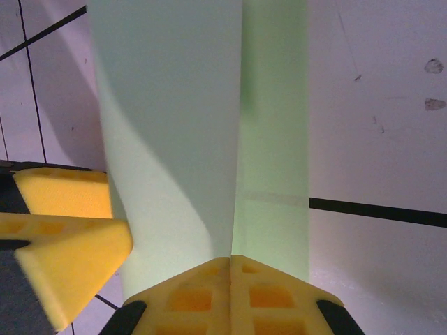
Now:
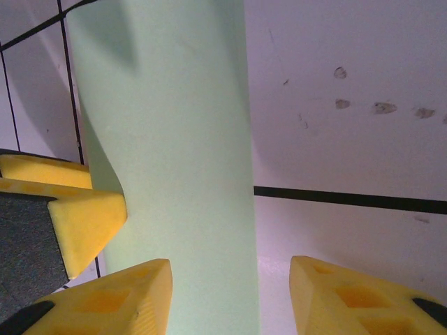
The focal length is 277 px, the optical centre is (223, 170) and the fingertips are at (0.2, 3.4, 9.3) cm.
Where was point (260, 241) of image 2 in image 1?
[314, 261]
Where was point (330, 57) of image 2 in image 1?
[421, 47]
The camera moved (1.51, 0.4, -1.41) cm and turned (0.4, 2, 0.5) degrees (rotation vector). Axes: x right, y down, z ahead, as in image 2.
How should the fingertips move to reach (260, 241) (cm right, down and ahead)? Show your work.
In image 1: (314, 261)
Lens distortion: small
Corrected for the turn = (314, 261) rotated by (-0.4, -2, -0.5) degrees = (304, 261)
Parallax in x = 304 - 260 = 44 px
Pixels from centre = 304 - 223 = 81 px
Depth = (focal length * move right - pixels from centre * move ahead) / parallax = (277 * 1.51 - 81 * (-1.41)) / 44 = (418.27 - (-114.21)) / 44 = 532.48 / 44 = 12.1 cm
Right of the camera = (x - centre x) * depth / focal length = (260 - 223) * 12.1 / 277 = 1.6 cm
Down from the camera = (y - centre y) * depth / focal length = (241 - 170) * 12.1 / 277 = 3.1 cm
Offset = (right, down, depth) - fingertips = (1.6, 3.1, 12.1) - (0.2, 3.4, 9.3) = (1.4, -0.3, 2.8) cm
Between the fingers? no
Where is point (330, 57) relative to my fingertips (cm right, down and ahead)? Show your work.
In image 1: (421, 47)
Lens distortion: small
Corrected for the turn = (421, 47) rotated by (-0.4, -2, -0.5) degrees = (405, 51)
Parallax in x = 405 - 330 = 75 px
Pixels from centre = 405 - 223 = 182 px
Depth = (focal length * move right - pixels from centre * move ahead) / parallax = (277 * 1.51 - 182 * (-1.41)) / 75 = (418.27 - (-256.62)) / 75 = 674.89 / 75 = 9.0 cm
Right of the camera = (x - centre x) * depth / focal length = (330 - 223) * 9.0 / 277 = 3.5 cm
Down from the camera = (y - centre y) * depth / focal length = (57 - 170) * 9.0 / 277 = -3.7 cm
Offset = (right, down, depth) - fingertips = (3.5, -3.7, 9.0) - (0.2, 3.4, 9.3) = (3.3, -7.1, -0.3) cm
Between the fingers? no
